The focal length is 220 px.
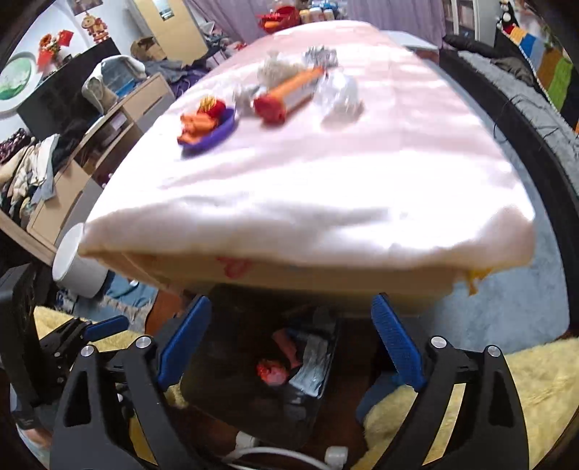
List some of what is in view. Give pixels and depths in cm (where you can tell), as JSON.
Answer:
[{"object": "silvery wrapper", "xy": [310, 365], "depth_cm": 39.5}, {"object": "crumpled red snack wrapper", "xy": [272, 372], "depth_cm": 39.5}, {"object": "pink tablecloth", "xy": [325, 163], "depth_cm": 14.5}, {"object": "black trash bin", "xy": [224, 397]}, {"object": "red-capped orange tube", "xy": [285, 94], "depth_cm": 18.4}]

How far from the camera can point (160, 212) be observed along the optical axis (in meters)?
0.178

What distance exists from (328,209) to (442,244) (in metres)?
0.070

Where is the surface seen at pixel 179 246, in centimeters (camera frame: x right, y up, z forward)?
(-9.1, -0.7, 16.9)

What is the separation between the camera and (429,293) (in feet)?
0.753

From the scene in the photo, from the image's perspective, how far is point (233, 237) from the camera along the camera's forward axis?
151 mm

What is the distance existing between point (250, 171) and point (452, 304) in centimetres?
49.0

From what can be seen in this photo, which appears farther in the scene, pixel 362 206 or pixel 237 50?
pixel 237 50

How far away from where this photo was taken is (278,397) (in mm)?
360

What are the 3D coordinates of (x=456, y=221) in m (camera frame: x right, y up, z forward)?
(0.095, 0.009, 0.101)

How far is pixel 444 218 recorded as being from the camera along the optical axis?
0.341ft

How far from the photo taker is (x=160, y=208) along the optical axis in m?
0.180

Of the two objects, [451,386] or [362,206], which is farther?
[362,206]

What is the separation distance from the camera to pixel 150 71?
3.952 feet

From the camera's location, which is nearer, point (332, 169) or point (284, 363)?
point (332, 169)

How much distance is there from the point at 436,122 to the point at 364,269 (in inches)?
5.86

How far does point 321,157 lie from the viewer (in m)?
0.150
